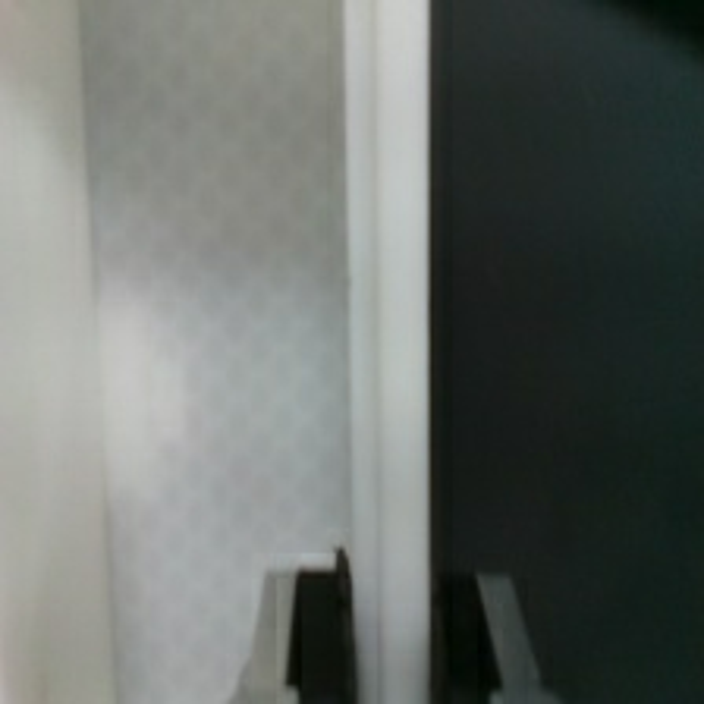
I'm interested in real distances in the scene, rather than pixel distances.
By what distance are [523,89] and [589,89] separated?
0.051 ft

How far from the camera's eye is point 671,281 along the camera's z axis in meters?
0.126

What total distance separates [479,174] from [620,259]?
38mm

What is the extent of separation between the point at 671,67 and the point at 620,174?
0.060 ft

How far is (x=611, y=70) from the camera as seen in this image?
12.2 centimetres

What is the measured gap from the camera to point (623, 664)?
0.145 metres

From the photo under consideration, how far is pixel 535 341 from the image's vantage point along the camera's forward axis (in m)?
0.140

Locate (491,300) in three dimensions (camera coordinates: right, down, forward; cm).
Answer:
(3.8, -0.7, 14.0)

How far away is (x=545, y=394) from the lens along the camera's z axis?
0.463ft

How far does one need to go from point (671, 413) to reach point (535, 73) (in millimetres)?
62

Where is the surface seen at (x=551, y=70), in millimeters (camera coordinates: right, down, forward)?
(48, -38, 123)

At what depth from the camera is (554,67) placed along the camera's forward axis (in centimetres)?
12.2

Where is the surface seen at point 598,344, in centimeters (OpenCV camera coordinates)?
(6.6, 0.0, 13.7)

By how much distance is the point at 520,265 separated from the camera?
0.138 meters

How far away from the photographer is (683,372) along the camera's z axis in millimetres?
128

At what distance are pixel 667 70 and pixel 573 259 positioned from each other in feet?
0.108

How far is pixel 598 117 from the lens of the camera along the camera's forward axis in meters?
0.123
